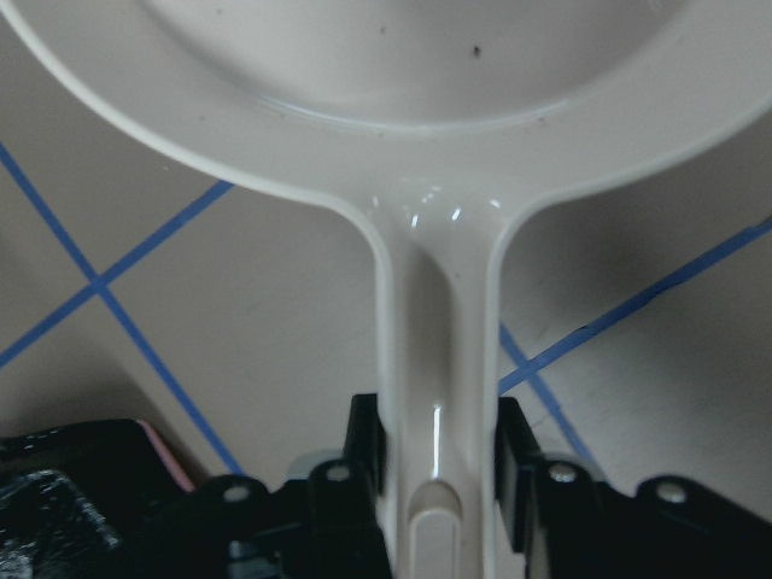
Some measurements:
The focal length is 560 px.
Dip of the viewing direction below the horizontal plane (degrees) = 78
